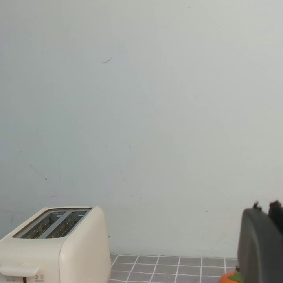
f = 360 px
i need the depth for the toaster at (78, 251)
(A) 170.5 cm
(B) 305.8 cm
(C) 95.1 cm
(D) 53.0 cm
(D)
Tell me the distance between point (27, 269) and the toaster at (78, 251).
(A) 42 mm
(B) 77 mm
(B)
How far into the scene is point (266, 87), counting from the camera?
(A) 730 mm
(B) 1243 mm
(A)
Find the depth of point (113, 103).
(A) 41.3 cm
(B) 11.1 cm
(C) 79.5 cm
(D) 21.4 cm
(C)
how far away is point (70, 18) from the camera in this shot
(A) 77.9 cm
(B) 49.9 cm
(A)
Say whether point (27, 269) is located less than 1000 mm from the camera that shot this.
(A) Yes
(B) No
(A)
